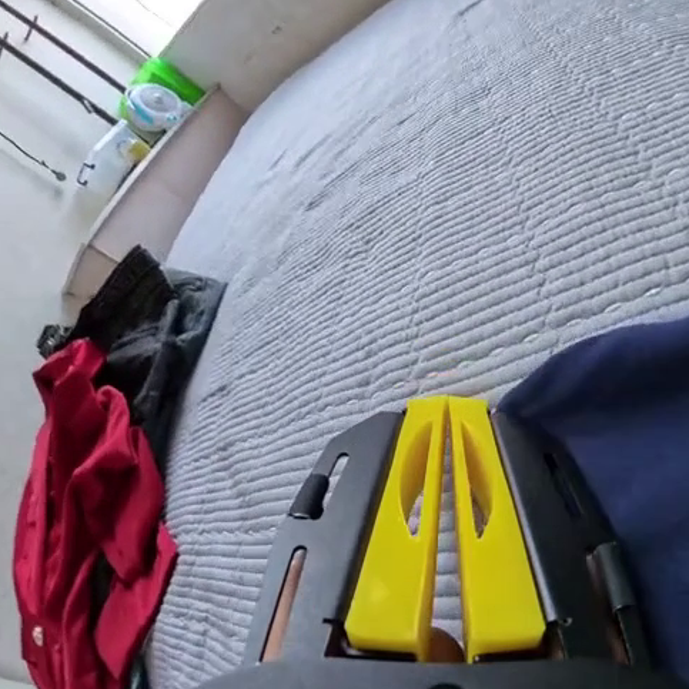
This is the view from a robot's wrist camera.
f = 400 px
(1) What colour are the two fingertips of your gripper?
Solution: Yellow
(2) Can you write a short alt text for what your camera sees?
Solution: A gripper reaches over a quilted bed with clothes lying along its edges.
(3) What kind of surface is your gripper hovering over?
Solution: A bed with a quilted cover
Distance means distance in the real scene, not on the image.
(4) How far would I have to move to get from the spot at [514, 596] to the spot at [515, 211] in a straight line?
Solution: 0.209 m
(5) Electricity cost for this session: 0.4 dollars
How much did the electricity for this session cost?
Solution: 0.4 dollars
